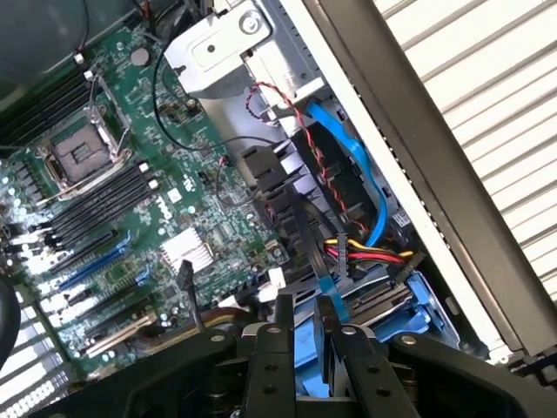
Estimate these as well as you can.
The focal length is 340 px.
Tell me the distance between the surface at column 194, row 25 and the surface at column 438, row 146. Roughly 0.215m
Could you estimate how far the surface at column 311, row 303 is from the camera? Roughly 0.257m
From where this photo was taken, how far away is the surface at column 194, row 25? Roughly 0.279m
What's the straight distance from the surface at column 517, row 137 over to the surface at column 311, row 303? Roughly 0.291m
